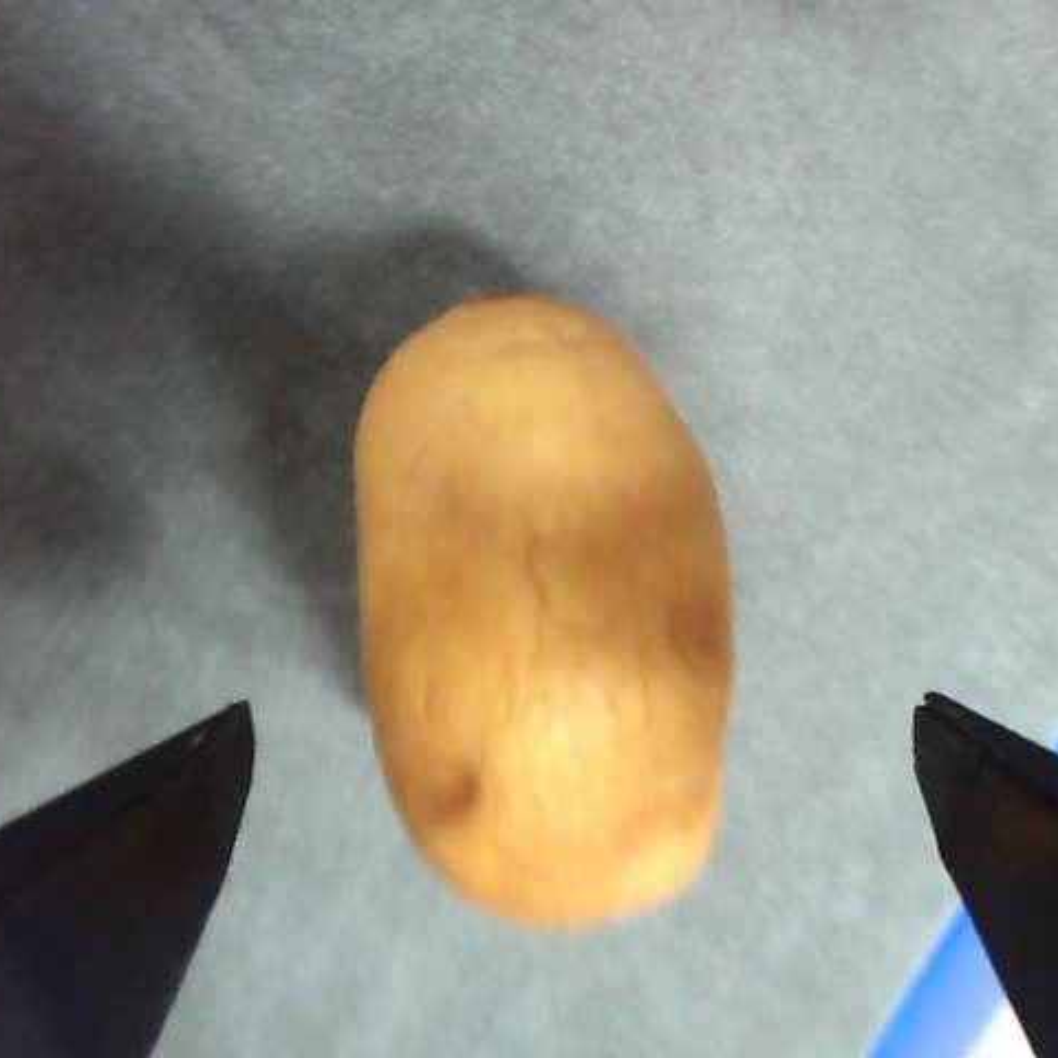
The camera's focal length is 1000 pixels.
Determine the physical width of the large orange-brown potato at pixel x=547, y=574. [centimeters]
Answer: 5.2 cm
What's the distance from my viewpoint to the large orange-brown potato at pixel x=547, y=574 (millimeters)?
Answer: 130 mm
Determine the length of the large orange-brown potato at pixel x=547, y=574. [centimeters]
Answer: 9.1 cm
